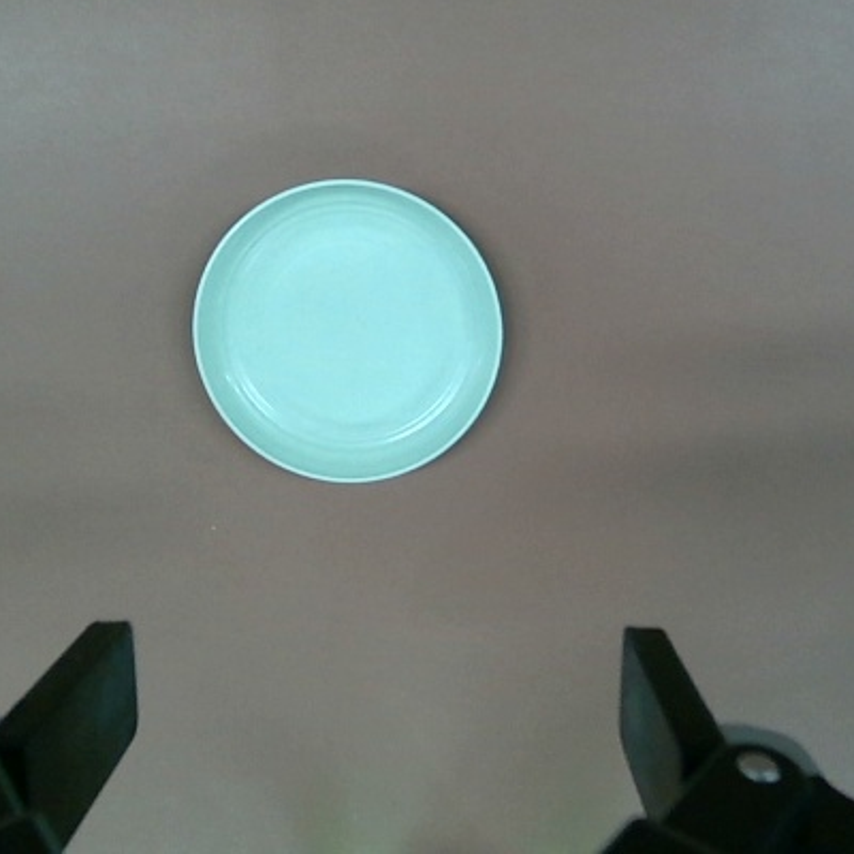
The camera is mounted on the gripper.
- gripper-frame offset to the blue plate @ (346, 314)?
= left by 4.8 centimeters, up by 3.5 centimeters and forward by 39.2 centimeters
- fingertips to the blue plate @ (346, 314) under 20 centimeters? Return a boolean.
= false
